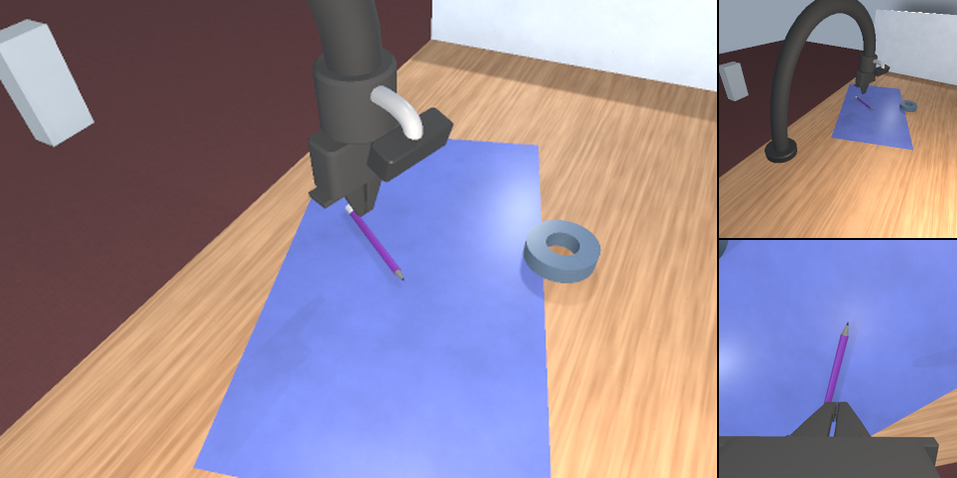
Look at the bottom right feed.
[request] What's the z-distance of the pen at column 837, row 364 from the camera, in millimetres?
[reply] Somewhere near 164 millimetres.
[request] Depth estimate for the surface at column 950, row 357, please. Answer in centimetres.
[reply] It's 15.6 centimetres away.
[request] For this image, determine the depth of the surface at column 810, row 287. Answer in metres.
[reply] Roughly 0.154 metres from the viewpoint.
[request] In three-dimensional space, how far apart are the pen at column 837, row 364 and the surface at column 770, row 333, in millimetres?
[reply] Approximately 76 millimetres.
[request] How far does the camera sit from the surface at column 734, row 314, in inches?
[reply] 6.7 inches or so.
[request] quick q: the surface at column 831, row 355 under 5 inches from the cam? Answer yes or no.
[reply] no
